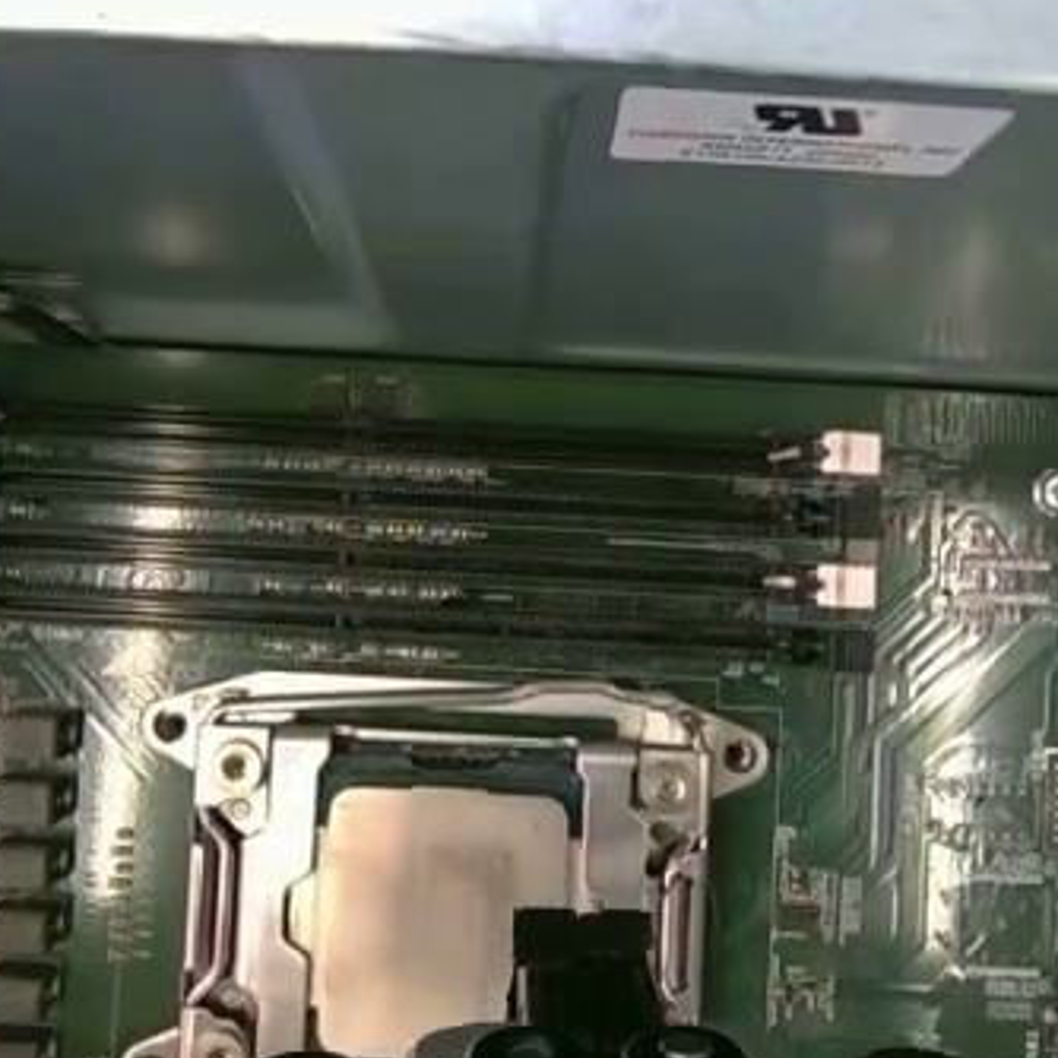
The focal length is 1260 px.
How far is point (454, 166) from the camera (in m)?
0.12
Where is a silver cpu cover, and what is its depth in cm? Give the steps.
Pixel: (375, 831)
Edge pixels: (191, 887), (701, 904)
Size in the image = √((701 − 191)² + (904 − 887)²) = 510 px
True size ≈ 8.2 cm
Distance = focal length × true size ÷ size in the image = 1260 × 8.2 ÷ 510 = 20.3 cm
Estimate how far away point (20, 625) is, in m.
0.21
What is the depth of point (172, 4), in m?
0.06
